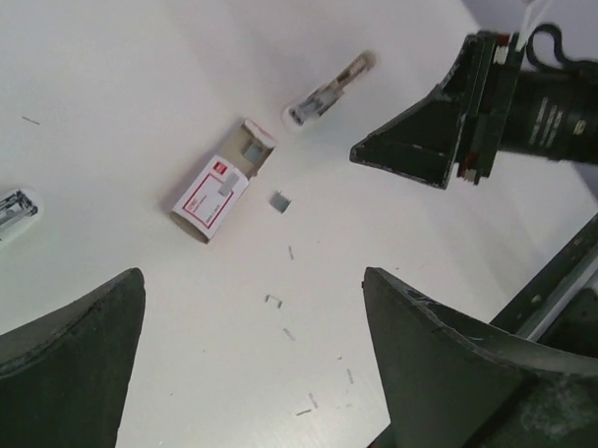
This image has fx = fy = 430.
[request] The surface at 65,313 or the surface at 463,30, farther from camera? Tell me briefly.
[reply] It's the surface at 463,30.
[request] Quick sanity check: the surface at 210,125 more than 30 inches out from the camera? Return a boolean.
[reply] false
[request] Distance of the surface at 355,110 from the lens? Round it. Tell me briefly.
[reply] 19 inches or so.
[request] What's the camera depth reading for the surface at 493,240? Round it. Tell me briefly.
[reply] About 20 inches.
